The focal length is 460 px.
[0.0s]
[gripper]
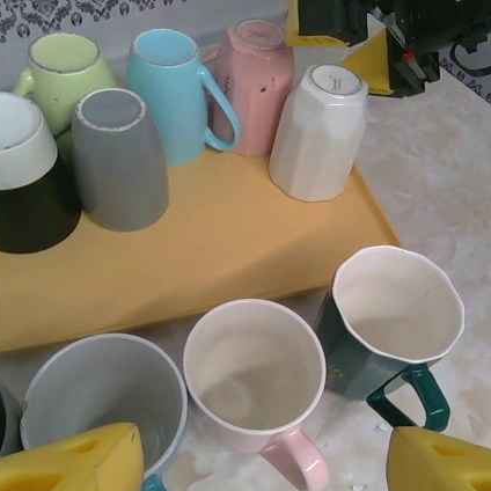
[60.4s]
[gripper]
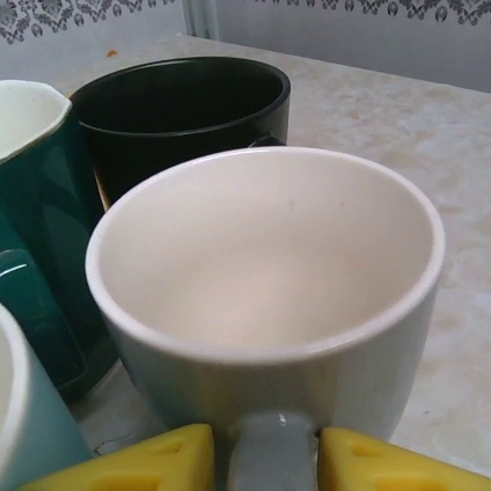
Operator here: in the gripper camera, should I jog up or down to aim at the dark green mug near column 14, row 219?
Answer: Per the wrist feed, pointing the jaws at the dark green mug near column 14, row 219 needs a move up.
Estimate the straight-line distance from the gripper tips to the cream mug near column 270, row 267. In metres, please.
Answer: The gap between the jaw tips and the cream mug near column 270, row 267 is about 0.064 m.
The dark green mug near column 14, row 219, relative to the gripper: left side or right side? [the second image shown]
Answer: Measured against the claw, the dark green mug near column 14, row 219 lies left.
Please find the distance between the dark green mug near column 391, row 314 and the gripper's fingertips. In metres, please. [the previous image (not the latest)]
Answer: Distance from the fingertips to the dark green mug near column 391, row 314: 0.259 m.
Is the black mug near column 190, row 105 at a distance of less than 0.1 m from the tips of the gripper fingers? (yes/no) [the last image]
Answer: no
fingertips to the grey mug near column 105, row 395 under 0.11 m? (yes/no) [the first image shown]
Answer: no
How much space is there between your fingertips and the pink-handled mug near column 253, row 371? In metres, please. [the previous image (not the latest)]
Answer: The distance separating the pink-handled mug near column 253, row 371 from the fingertips is 0.234 m.
